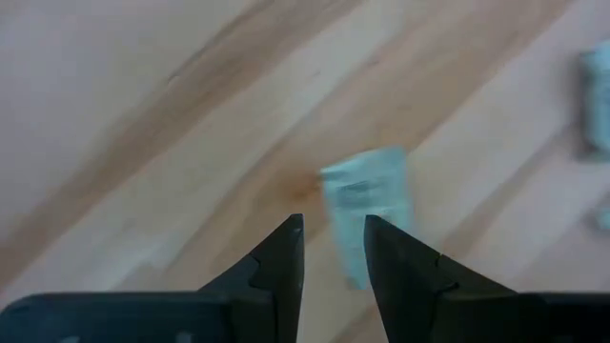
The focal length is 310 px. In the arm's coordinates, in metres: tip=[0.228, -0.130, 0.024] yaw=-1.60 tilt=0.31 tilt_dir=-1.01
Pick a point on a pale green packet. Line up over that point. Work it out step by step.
Pale green packet: pixel (365, 180)
Going straight down, the gripper lands at: (318, 210)
Gap right in the image ≈ 0.020 m
Gap up in the image ≈ 0.013 m
Image right, in the arm's axes = (cos(yaw), sin(yaw)) = (cos(-1.60), sin(-1.60)) = (-0.029, -1.000)
Image up, in the arm's axes = (-sin(yaw), cos(yaw)) = (1.000, -0.029)
Move = gap right × image right + gap up × image up = 0.020 × (-0.029, -1.000) + 0.013 × (1.000, -0.029) = (0.012, -0.020) m
Target = tip + move = (0.228, -0.130) + (0.012, -0.020) = (0.240, -0.150) m
Distance to move = √(0.012² + (-0.020)²) = 0.023 m
Already lined up (within 0.02 m)? 0.023 ≥ 0.02, so no
